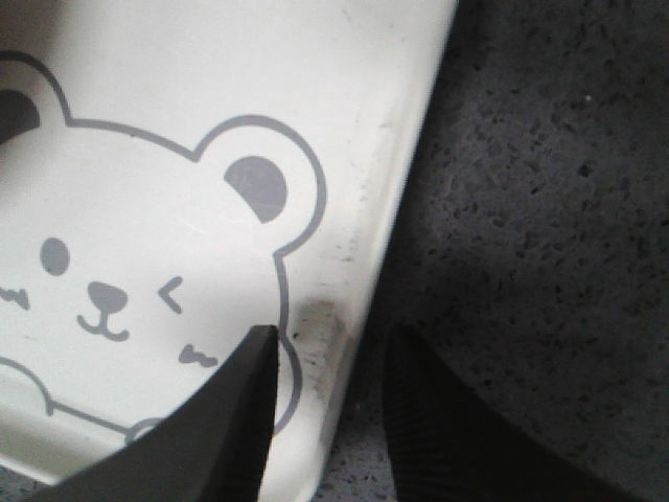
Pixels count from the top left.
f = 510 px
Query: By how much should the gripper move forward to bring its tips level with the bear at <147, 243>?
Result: 1.0 in.
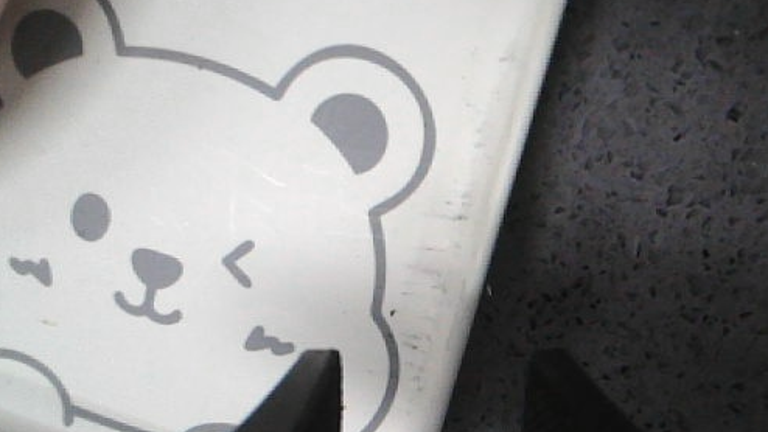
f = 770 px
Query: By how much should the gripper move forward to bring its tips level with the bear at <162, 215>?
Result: 2.2 in.
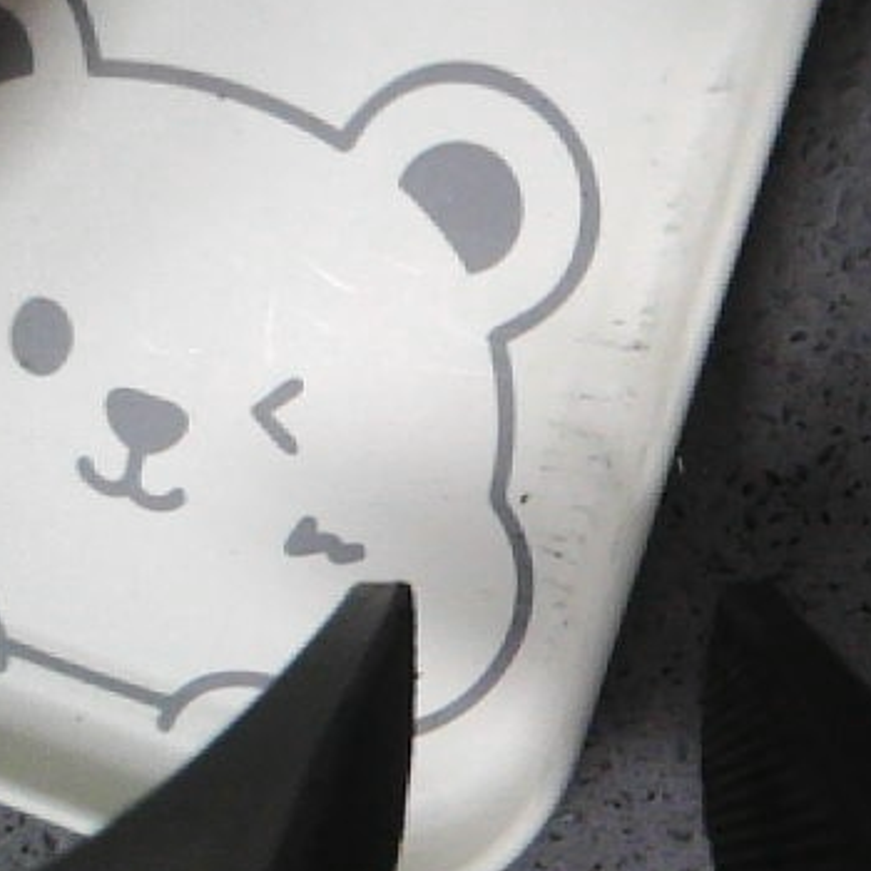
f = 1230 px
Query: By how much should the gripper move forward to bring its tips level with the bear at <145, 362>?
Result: 2.2 in.
